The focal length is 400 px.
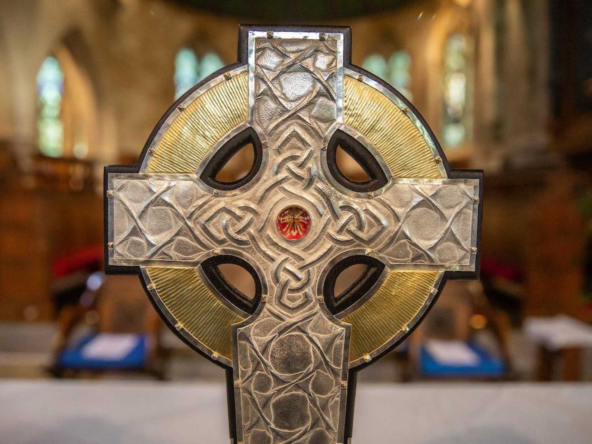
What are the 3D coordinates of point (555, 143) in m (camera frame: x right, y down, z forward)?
(2.76, -0.83, 4.27)

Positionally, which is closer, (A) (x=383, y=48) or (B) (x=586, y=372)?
(B) (x=586, y=372)

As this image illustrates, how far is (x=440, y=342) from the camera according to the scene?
2.47 metres

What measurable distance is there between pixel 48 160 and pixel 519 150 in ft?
18.6

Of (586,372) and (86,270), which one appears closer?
(586,372)

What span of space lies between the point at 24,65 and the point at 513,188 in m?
5.97

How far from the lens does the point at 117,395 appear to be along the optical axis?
1270 mm

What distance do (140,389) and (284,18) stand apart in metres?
3.67

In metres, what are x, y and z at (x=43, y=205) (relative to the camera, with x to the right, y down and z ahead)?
(-2.61, -0.17, 4.06)

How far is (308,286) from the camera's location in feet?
2.63

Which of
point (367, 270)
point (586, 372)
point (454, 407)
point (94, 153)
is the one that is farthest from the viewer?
point (94, 153)

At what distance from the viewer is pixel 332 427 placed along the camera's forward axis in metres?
0.81

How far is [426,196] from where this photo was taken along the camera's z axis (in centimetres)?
80

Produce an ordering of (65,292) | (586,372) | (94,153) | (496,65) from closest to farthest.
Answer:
1. (586,372)
2. (65,292)
3. (496,65)
4. (94,153)

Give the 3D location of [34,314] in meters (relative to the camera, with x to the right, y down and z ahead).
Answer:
(-2.63, 0.93, 3.96)

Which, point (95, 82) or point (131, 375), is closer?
point (131, 375)

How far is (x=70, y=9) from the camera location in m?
5.05

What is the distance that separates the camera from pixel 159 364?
2.31m

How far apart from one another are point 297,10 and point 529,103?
279cm

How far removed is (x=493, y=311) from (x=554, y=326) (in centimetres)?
33

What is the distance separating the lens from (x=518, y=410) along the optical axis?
1.20 m

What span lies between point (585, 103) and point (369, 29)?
265cm

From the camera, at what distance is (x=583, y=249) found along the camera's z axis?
341 centimetres
